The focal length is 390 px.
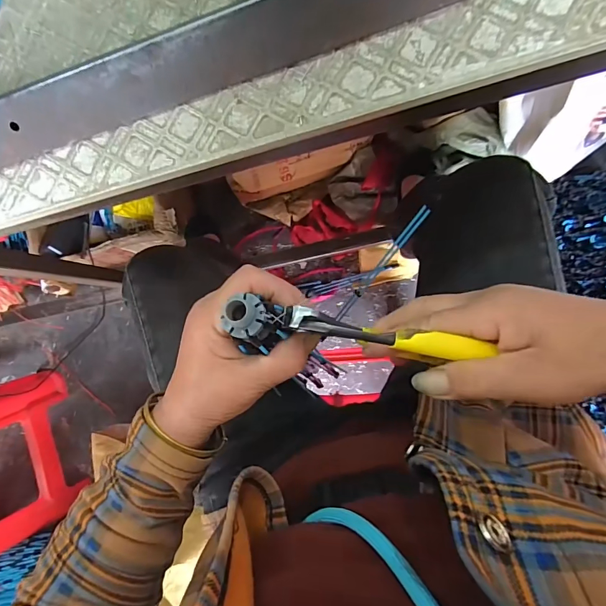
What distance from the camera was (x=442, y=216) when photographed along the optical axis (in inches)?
17.70

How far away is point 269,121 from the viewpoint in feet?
0.791

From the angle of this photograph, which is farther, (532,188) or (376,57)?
(532,188)

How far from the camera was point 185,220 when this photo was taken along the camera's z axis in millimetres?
868

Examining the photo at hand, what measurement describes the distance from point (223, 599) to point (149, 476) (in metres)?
0.111

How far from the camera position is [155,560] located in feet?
0.854

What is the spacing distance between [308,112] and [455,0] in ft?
0.314

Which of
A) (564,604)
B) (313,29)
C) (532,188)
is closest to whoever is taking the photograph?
(564,604)

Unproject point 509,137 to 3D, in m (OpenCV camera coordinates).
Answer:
(0.342, -0.282, 0.733)

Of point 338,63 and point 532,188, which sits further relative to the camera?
point 532,188

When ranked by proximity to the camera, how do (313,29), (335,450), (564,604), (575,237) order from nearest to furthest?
(564,604) → (313,29) → (335,450) → (575,237)

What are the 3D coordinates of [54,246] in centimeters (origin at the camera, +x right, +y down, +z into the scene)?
(-57.2, -12.9, 82.7)

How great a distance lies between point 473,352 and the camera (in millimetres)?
227

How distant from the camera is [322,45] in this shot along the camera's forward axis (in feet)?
0.776

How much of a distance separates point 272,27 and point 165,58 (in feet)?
0.209

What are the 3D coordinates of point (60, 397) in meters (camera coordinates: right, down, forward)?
(-0.683, 0.265, 1.002)

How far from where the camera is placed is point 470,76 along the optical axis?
0.775 feet

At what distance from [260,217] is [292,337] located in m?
0.811

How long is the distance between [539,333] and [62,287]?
39.20 inches

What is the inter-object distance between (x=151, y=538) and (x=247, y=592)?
0.119 m

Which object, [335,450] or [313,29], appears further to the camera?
[335,450]

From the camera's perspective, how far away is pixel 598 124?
24.94 inches

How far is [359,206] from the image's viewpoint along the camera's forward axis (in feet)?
3.105
